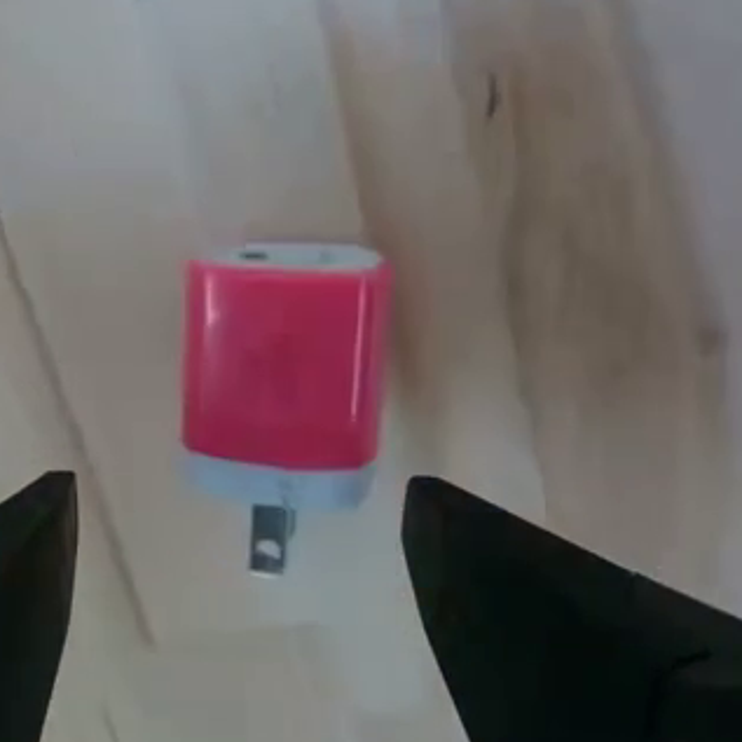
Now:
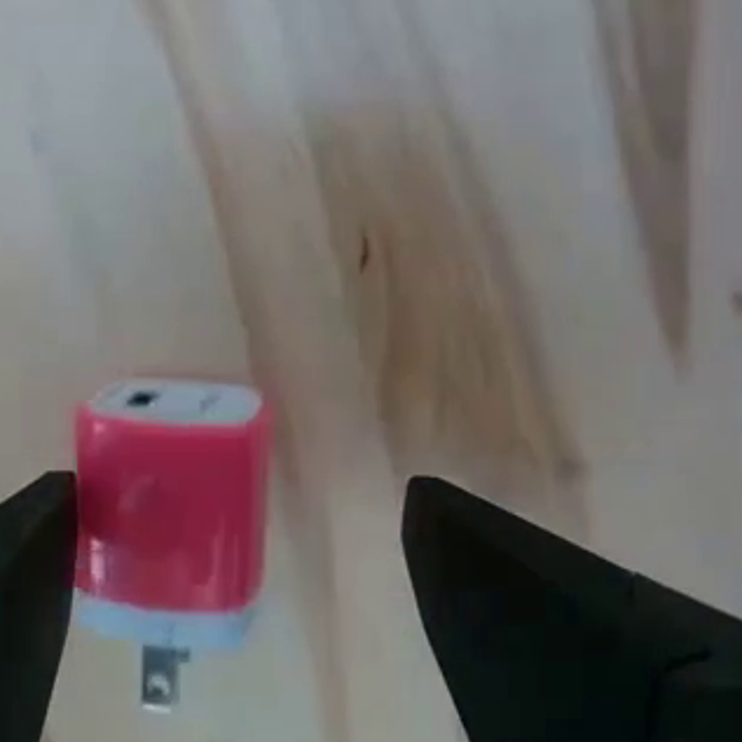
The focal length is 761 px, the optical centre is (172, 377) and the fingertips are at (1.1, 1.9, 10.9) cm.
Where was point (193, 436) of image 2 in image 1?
[311, 281]
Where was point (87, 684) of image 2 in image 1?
[193, 547]
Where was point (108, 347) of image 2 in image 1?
[213, 210]
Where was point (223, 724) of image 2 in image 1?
[332, 599]
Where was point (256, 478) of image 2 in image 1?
[375, 331]
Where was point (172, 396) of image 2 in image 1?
[286, 254]
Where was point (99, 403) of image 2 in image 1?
[211, 257]
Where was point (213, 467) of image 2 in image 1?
[329, 316]
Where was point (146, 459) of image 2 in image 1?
[260, 310]
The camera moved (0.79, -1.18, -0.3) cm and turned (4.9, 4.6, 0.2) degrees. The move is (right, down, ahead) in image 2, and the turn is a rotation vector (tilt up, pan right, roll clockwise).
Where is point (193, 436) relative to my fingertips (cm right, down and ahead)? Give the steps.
Match in image 1: (311, 281)
Lens distortion: small
Corrected for the turn = (311, 281) rotated by (-4.9, -4.6, -0.2) degrees = (248, 347)
Shift in y = 347 - 436 = -89 px
Pixels from centre = 347 - 377 = -30 px
Depth = (focal length × move down - pixels from centre × move ahead) / shift = (761 × (-1.18) - (-30) × (-0.3)) / (-89) = (-897.98 - 9) / (-89) = -906.98 / (-89) = 10.2 cm
Right of the camera = (x - centre x) × depth / focal length = (193 - 172) × 10.2 / 761 = 0.3 cm
Down from the camera = (y - centre y) × depth / focal length = (436 - 377) × 10.2 / 761 = 0.8 cm
Offset = (right, down, depth) - fingertips = (0.3, 0.8, 10.2) - (1.1, 1.9, 10.9) = (-0.8, -1.1, -0.7) cm
Between the fingers? maybe
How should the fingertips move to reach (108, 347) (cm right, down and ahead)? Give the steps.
Match in image 1: (213, 210)
Lens distortion: small
Corrected for the turn = (213, 210) rotated by (-4.9, -4.6, -0.2) degrees = (151, 277)
Shift in y = 277 - 347 = -70 px
Pixels from centre = 277 - 377 = -100 px
Depth = (focal length × move down - pixels from centre × move ahead) / shift = (761 × (-1.18) - (-100) × (-0.3)) / (-70) = (-897.98 - 30) / (-70) = -927.98 / (-70) = 13.3 cm
Right of the camera = (x - centre x) × depth / focal length = (108 - 172) × 13.3 / 761 = -1.1 cm
Down from the camera = (y - centre y) × depth / focal length = (347 - 377) × 13.3 / 761 = -0.5 cm
Offset = (right, down, depth) - fingertips = (-1.1, -0.5, 13.3) - (1.1, 1.9, 10.9) = (-2.2, -2.4, 2.4) cm
Between the fingers? no
